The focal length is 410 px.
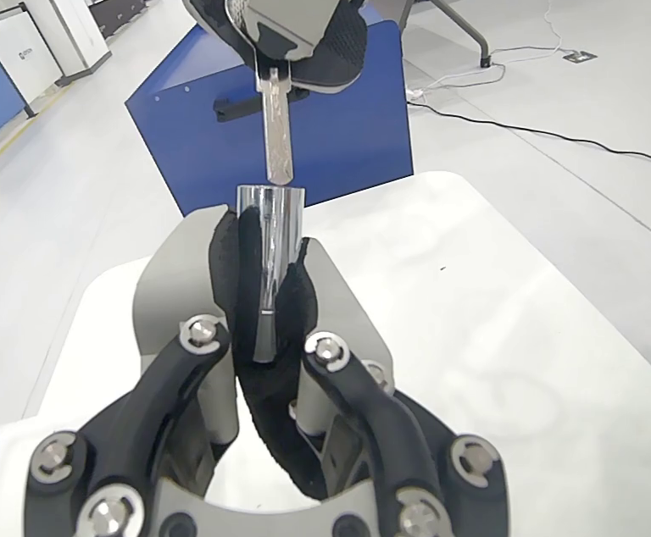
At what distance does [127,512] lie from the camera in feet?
0.191

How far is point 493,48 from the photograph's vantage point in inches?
100.80

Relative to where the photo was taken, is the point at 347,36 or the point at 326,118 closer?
the point at 347,36

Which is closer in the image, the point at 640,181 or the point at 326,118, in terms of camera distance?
the point at 326,118

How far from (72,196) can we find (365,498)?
285.1 cm

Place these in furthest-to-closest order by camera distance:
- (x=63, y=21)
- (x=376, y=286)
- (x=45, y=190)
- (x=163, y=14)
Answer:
(x=163, y=14) → (x=63, y=21) → (x=45, y=190) → (x=376, y=286)

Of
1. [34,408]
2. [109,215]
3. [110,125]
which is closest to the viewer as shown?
[34,408]

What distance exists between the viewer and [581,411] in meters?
0.338

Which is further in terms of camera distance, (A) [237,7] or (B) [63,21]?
(B) [63,21]

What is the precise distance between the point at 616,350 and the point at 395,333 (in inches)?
7.25

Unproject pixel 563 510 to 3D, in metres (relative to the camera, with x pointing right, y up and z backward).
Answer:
(0.160, -0.163, -0.292)

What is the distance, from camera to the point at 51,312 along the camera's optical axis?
5.130ft

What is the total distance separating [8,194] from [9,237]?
843mm

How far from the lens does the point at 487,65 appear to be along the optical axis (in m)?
2.375

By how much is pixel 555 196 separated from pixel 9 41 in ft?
18.913

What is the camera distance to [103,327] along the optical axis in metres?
0.524

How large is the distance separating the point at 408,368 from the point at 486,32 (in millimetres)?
3099

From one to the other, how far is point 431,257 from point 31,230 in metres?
2.489

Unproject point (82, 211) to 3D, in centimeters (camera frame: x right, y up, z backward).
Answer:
(-141.6, 33.2, -218.9)

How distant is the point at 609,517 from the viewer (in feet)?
0.929

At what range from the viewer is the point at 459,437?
8.2 centimetres

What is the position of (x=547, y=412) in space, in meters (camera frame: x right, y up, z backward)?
(0.174, -0.113, -0.342)

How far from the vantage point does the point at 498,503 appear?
72 millimetres
